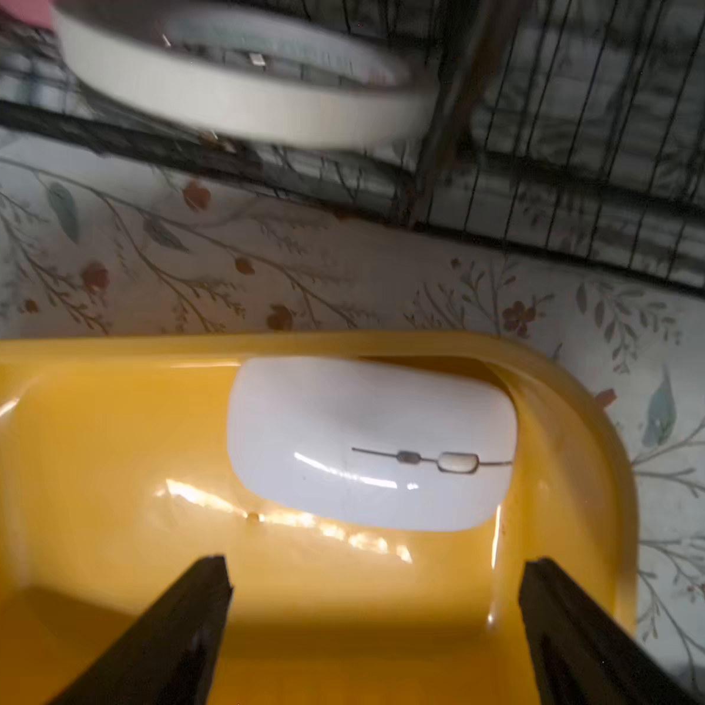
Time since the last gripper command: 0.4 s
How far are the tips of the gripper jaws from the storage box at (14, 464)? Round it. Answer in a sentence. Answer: The fingertips are 7 in from the storage box at (14, 464).
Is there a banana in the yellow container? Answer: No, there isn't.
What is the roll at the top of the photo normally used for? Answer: It looks like a roll of tape, which is normally used for sticking or sealing things.
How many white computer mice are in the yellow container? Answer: There is one white mouse in the yellow container.
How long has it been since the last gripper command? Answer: It has been 0.4 seconds since the last gripper command.
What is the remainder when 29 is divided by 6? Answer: The remainder is 5.
